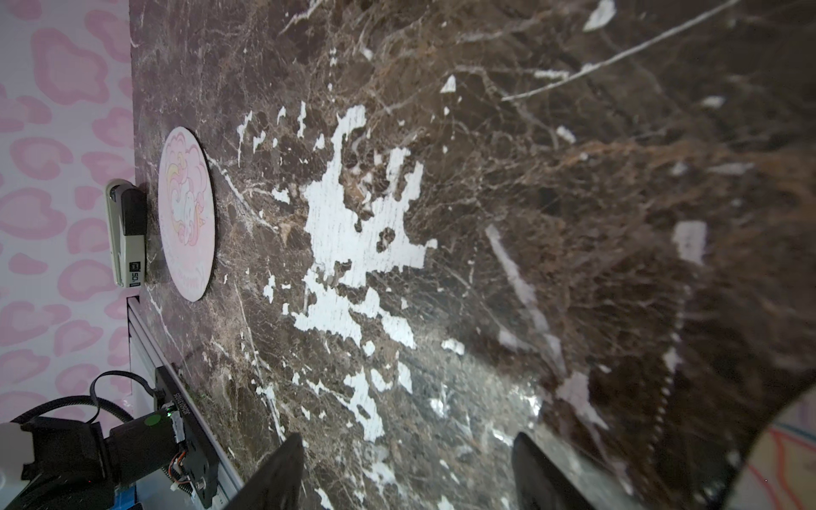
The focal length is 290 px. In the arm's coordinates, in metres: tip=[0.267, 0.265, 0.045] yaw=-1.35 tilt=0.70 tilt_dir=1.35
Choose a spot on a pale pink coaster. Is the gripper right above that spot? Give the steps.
Pale pink coaster: pixel (185, 190)
Going straight down, the gripper lands at: (468, 368)
Gap right in the picture ≈ -0.334 m
Gap up in the picture ≈ 0.073 m
Picture right, in the arm's axes = (cos(yaw), sin(yaw)) = (cos(-1.35), sin(-1.35)) = (0.219, -0.976)
Picture up, in the arm's axes = (-sin(yaw), cos(yaw)) = (0.976, 0.219)
Move = gap right × picture right + gap up × picture up = -0.334 × (0.219, -0.976) + 0.073 × (0.976, 0.219) = (-0.002, 0.342) m
Goal = tip + move = (0.267, 0.265) + (-0.002, 0.342) = (0.265, 0.607) m
Length of the move = √((-0.002)² + 0.342²) = 0.342 m
Lined up (within 0.02 m)? 0.342 ≥ 0.02, so no
